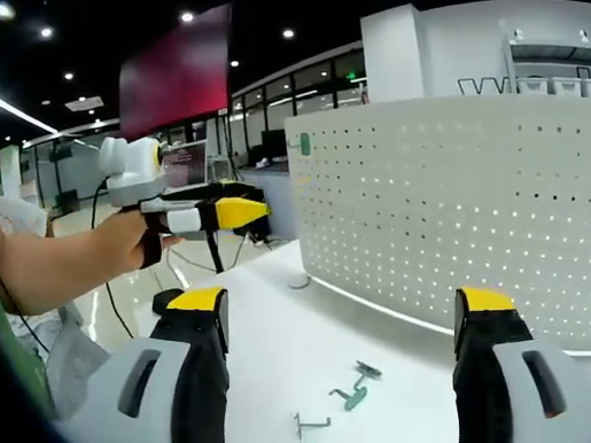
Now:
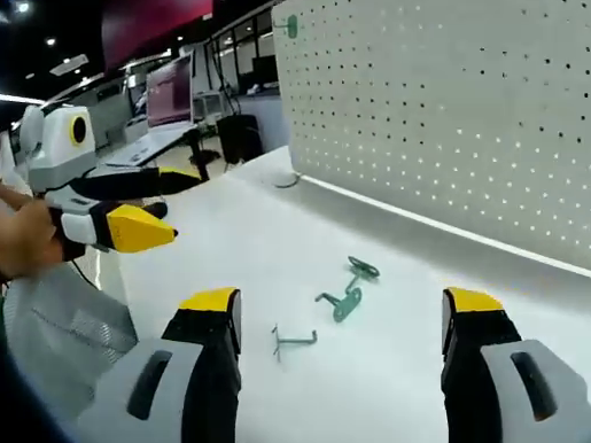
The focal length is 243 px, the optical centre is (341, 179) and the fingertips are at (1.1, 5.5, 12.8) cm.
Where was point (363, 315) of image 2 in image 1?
[369, 406]
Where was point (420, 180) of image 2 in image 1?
[421, 282]
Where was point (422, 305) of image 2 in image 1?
[424, 398]
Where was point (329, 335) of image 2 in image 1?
[341, 421]
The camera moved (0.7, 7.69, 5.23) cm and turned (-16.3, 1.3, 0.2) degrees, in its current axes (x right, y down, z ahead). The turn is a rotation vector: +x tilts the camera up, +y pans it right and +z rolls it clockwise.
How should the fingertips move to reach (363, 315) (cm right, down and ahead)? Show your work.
Same point in image 1: (369, 406)
Lens distortion: too large to triangulate
Depth ≈ 22.9 cm
Right of the camera ≈ 2.4 cm
Down from the camera ≈ 14.5 cm
Offset = (right, down, depth) - fingertips = (2.4, 14.5, 22.9) - (1.1, 5.5, 12.8) = (1.3, 9.0, 10.1) cm
Between the fingers? no
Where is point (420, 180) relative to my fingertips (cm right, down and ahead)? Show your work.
Same point in image 1: (421, 282)
Lens distortion: too large to triangulate
Depth ≈ 33.6 cm
Right of the camera ≈ 11.3 cm
Down from the camera ≈ 0.2 cm
Offset = (right, down, depth) - fingertips = (11.3, 0.2, 33.6) - (1.1, 5.5, 12.8) = (10.2, -5.3, 20.8) cm
Between the fingers? no
